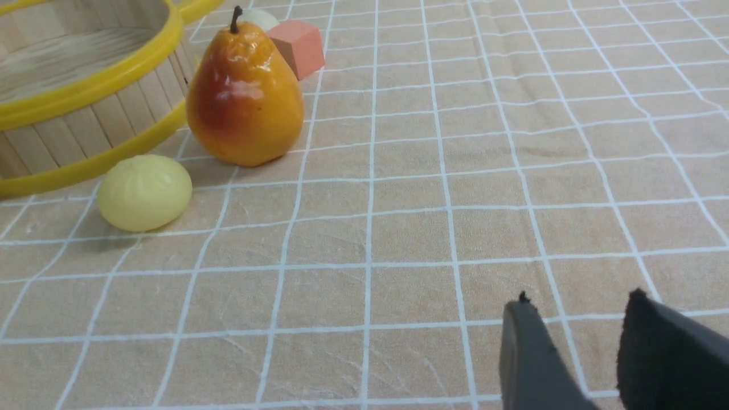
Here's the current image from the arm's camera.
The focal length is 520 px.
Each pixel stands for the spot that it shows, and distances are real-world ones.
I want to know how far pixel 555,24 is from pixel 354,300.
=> 34.8 cm
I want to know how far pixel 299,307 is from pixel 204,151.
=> 17.2 cm
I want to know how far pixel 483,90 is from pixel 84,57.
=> 35.1 cm
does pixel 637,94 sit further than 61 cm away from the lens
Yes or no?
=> no
